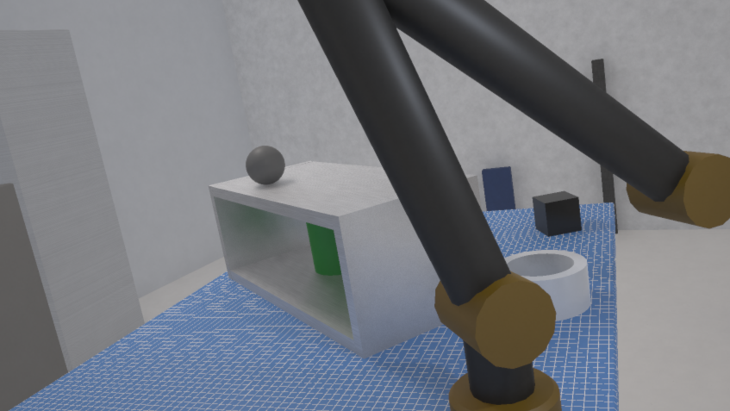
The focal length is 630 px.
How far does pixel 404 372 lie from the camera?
2.032 ft

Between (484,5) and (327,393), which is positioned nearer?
(484,5)

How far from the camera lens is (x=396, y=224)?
668 mm

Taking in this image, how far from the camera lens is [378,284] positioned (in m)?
0.663

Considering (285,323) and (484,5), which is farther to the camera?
(285,323)

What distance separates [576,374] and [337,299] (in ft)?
1.086

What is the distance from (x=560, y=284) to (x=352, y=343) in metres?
0.232

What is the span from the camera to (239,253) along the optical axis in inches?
40.21

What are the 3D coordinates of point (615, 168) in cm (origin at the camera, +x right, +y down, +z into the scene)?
(21.3, -3.2, 53.4)

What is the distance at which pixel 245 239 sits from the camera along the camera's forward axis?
1024mm

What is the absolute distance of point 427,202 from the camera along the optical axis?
16.92 inches

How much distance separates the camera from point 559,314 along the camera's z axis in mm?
674

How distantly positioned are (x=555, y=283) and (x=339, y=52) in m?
0.388

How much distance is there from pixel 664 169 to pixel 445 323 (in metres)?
0.231

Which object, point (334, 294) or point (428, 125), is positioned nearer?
point (428, 125)

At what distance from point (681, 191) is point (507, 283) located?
21.1 cm

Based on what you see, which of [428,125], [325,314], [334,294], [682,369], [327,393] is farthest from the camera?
[682,369]

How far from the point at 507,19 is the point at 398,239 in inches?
11.22

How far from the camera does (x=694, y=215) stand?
54.8 cm

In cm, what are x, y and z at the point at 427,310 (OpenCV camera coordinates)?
(7.0, 11.8, 70.1)

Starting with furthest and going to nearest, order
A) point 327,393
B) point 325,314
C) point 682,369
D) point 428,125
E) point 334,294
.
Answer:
1. point 682,369
2. point 334,294
3. point 325,314
4. point 327,393
5. point 428,125

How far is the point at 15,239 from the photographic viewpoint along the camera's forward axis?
1758 millimetres

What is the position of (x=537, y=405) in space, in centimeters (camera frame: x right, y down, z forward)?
(12.8, 14.8, 46.5)
